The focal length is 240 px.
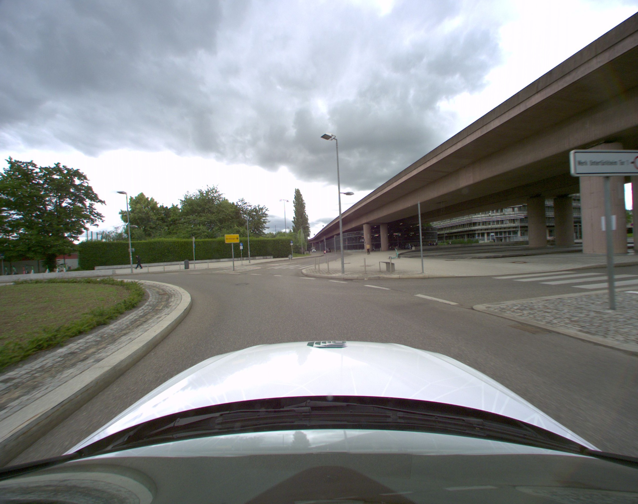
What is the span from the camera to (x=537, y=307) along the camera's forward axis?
542 cm

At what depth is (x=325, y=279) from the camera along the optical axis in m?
13.3

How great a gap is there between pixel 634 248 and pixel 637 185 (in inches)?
184

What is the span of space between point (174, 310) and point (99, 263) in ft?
125

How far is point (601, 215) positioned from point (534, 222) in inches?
884

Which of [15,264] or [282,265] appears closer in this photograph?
[282,265]

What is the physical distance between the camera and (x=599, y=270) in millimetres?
10564

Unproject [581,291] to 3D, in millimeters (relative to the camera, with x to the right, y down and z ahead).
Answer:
(7122, 1116, 6604)

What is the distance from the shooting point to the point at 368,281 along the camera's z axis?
1165 cm

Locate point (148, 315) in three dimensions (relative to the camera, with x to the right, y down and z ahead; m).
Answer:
(-4.36, 1.60, 5.96)

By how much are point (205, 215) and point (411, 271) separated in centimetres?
4362

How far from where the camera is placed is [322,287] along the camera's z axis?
10641 mm

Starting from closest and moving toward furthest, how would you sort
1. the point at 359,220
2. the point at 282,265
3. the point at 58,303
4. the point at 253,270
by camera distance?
the point at 58,303 → the point at 253,270 → the point at 282,265 → the point at 359,220

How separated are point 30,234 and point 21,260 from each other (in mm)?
3881

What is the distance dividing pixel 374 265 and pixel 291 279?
7200mm

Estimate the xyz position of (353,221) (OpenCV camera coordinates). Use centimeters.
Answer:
(951, -922, 7613)

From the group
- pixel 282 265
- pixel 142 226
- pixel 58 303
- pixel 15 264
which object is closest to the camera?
pixel 58 303

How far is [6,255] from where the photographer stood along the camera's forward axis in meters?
29.3

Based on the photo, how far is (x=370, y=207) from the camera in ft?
176

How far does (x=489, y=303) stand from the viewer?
601cm

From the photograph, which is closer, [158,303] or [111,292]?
[158,303]

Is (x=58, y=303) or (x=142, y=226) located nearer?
(x=58, y=303)

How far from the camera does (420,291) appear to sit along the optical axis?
26.8ft
